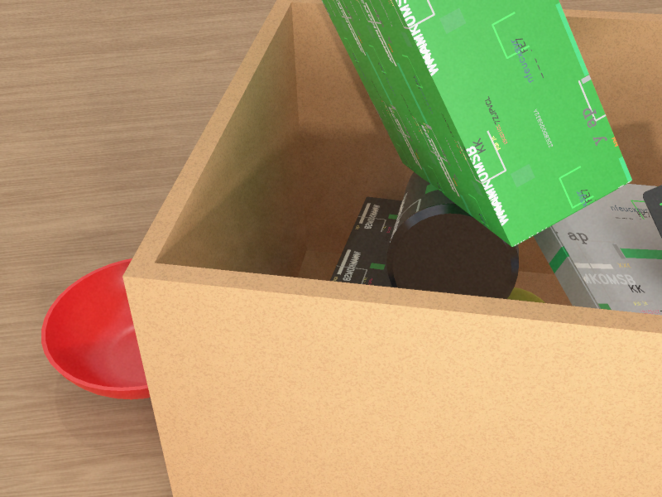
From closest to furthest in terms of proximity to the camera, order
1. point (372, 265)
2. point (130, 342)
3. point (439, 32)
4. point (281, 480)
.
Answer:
1. point (439, 32)
2. point (281, 480)
3. point (372, 265)
4. point (130, 342)

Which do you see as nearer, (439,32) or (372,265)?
(439,32)

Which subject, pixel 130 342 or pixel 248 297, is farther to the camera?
pixel 130 342

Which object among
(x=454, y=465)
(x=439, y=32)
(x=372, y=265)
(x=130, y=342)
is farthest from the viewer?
(x=130, y=342)

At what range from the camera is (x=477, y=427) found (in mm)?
420

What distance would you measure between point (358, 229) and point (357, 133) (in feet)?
0.253

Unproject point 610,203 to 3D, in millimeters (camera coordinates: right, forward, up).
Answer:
(172, 562, 28)

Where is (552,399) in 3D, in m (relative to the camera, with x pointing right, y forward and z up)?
(0.097, 0.400, -0.066)

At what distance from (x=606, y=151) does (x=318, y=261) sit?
36.7 cm

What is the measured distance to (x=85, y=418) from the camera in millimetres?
626

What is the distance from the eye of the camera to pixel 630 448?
16.13 inches

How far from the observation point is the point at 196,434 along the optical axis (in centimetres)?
46.4

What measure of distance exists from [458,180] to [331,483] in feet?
0.547

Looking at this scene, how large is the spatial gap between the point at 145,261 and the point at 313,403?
10.3cm

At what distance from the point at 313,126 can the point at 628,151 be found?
0.226 meters

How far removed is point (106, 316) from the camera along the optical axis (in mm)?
687

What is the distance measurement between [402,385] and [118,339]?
329 mm

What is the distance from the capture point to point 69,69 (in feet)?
3.354

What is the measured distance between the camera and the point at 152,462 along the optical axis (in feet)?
1.955

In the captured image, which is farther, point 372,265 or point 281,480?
point 372,265

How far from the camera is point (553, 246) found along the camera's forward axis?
520 mm

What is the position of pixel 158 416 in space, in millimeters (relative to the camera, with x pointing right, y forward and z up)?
(-87, 460, -84)

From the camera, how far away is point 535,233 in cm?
41.3
